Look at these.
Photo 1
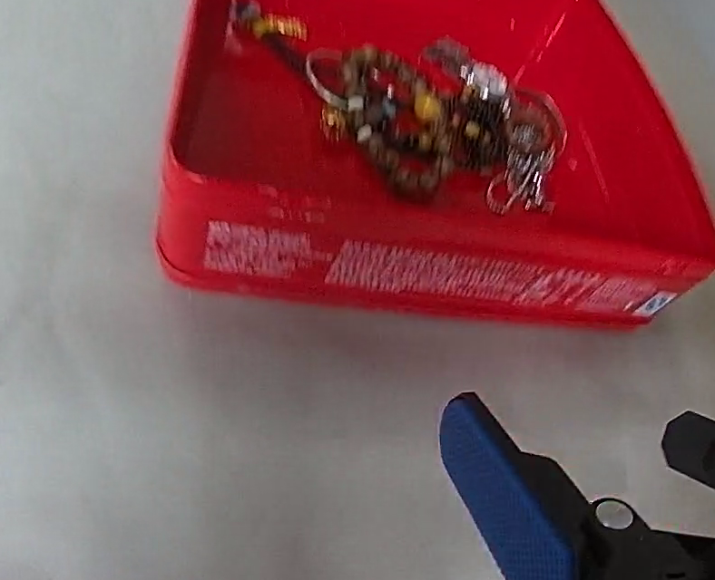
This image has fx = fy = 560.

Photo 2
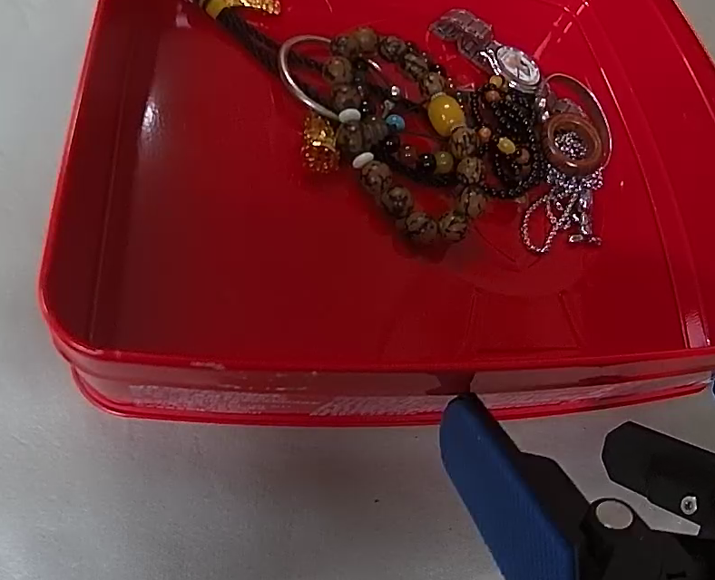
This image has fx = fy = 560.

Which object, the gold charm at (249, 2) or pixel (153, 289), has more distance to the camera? gold charm at (249, 2)
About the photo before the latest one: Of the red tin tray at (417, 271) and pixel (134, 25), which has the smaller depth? red tin tray at (417, 271)
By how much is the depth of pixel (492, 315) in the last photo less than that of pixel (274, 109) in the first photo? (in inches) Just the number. 2.6
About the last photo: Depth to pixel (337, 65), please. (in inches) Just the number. 7.9
